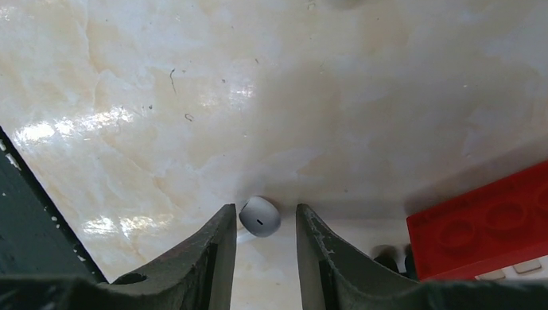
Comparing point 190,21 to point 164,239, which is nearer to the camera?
point 190,21

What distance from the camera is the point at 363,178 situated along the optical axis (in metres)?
0.136

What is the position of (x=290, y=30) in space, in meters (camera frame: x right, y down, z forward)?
(0.005, -0.040, 0.113)

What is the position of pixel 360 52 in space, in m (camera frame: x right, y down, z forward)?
(0.028, -0.033, 0.112)

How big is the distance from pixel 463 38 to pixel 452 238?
6.6 centimetres

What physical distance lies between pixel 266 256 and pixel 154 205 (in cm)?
6.0

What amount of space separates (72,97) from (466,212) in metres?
0.160

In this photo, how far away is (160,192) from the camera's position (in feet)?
0.523

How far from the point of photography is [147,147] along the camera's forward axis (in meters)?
0.147

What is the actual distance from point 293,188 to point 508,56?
0.287ft

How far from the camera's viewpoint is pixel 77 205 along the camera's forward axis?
0.175 m

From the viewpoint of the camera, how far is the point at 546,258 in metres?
0.138

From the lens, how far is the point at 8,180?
173 millimetres

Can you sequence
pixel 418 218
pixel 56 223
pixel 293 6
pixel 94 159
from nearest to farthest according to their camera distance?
1. pixel 293 6
2. pixel 418 218
3. pixel 94 159
4. pixel 56 223

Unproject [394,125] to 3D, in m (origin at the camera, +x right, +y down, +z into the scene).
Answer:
(0.043, -0.010, 0.123)

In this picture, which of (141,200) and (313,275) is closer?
(313,275)

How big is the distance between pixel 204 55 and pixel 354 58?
0.052m

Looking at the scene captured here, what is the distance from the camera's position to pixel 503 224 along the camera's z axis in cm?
11.0

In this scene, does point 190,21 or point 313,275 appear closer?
point 313,275

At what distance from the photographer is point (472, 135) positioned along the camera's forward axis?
11.9 centimetres

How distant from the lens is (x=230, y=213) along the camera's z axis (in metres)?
0.129

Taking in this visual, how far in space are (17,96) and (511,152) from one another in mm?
196

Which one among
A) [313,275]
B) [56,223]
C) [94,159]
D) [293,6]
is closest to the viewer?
[313,275]
